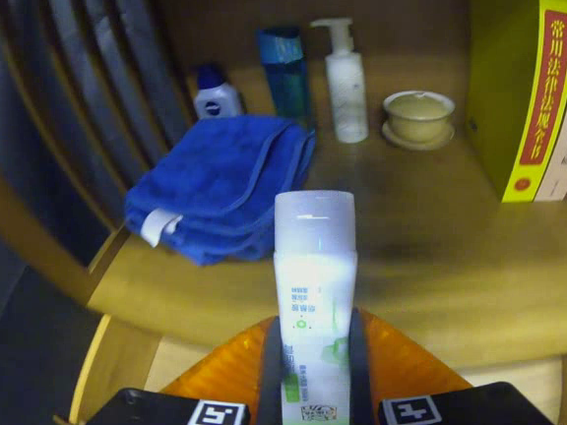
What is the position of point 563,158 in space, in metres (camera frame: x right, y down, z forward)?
(0.272, -0.055, 0.223)

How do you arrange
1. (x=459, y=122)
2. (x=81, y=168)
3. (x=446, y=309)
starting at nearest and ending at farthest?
(x=446, y=309)
(x=81, y=168)
(x=459, y=122)

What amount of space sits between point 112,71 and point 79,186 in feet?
0.502

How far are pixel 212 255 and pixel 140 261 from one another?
95 millimetres

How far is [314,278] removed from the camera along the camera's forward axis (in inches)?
4.30

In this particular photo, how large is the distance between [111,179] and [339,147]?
292 millimetres

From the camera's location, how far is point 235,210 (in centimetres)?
29.3

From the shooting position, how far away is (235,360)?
0.335 feet

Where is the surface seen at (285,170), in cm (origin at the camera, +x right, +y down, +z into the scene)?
(0.2, -4.6, 30.9)

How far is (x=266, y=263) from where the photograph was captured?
296 mm

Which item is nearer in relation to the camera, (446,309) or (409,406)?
(409,406)

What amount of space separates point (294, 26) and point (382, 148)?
215 millimetres

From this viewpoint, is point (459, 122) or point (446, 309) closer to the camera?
point (446, 309)

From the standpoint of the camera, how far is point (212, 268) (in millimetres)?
304

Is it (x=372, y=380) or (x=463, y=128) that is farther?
(x=463, y=128)

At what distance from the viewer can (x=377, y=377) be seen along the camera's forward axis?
83 millimetres

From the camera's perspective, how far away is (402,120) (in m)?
0.342

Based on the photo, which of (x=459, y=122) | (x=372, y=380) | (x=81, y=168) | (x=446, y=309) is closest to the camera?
(x=372, y=380)

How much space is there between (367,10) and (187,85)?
28.3 cm

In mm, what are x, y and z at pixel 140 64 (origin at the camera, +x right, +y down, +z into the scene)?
(-187, -208, 338)

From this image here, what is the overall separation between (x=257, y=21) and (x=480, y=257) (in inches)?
15.76

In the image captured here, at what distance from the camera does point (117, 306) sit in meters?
0.288

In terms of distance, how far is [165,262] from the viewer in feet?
1.052
